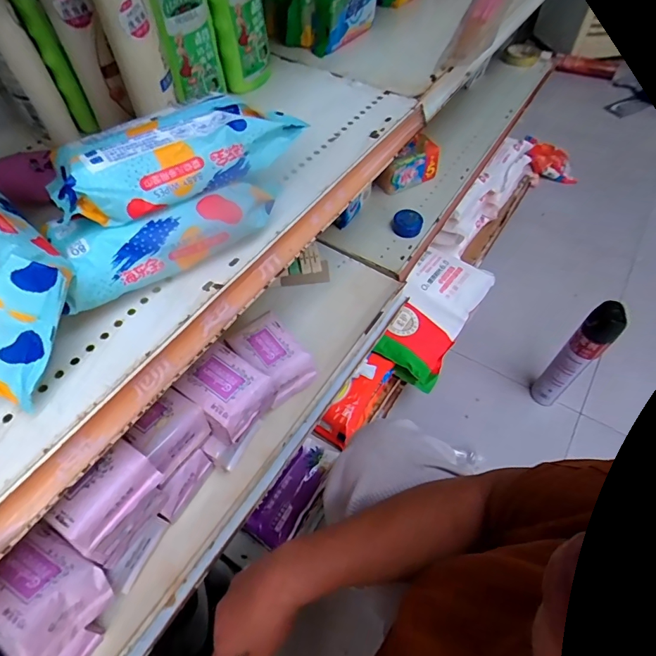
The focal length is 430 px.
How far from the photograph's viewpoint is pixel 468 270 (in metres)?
1.086

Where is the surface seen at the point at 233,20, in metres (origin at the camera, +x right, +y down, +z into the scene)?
(-0.095, -0.309, 0.431)

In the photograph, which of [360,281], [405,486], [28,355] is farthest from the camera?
[360,281]

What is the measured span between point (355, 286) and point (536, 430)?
2.057 ft

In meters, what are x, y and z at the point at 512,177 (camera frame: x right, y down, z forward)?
(0.564, -0.461, 1.308)

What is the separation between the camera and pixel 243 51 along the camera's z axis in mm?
459

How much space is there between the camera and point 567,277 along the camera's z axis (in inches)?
52.72

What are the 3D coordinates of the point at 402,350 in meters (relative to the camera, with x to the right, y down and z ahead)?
(0.162, 0.048, 0.936)

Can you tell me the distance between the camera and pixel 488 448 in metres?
1.019

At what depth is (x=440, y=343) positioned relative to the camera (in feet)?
3.199

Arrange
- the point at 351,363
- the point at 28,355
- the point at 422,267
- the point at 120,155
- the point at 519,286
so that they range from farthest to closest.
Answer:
the point at 519,286
the point at 422,267
the point at 351,363
the point at 120,155
the point at 28,355

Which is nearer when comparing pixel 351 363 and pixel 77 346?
pixel 77 346

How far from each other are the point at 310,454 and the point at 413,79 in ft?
2.371

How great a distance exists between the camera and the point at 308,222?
39.5cm

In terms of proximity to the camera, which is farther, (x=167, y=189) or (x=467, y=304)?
(x=467, y=304)

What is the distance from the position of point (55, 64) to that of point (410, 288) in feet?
2.584

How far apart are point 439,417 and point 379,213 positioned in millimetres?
530

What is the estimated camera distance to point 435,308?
40.38 inches

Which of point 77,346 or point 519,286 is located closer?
point 77,346

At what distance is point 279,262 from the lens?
1.225 ft

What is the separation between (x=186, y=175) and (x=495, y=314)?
1307mm

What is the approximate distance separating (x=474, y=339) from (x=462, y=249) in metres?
0.455

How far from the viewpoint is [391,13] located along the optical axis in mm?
633
